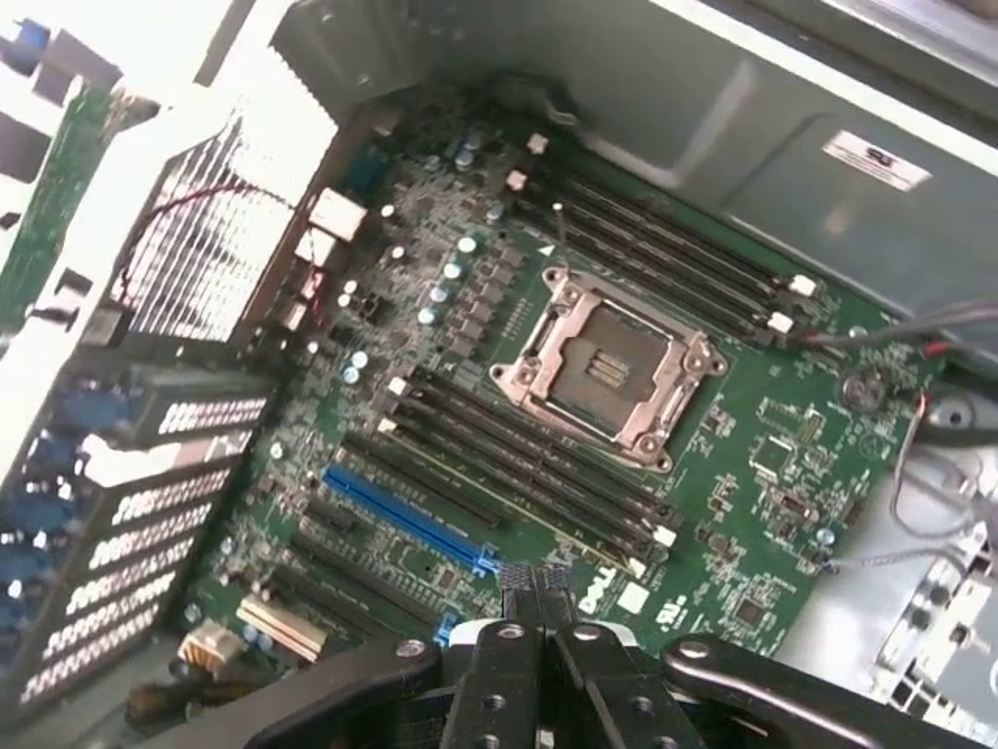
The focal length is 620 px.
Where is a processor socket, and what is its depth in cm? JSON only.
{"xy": [608, 370], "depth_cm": 30.9}
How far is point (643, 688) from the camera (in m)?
0.084
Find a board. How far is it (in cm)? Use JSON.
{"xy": [771, 476], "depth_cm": 30.5}
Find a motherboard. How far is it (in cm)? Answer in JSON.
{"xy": [552, 370], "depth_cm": 30.6}
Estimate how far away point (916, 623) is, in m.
0.312
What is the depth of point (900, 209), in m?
0.217
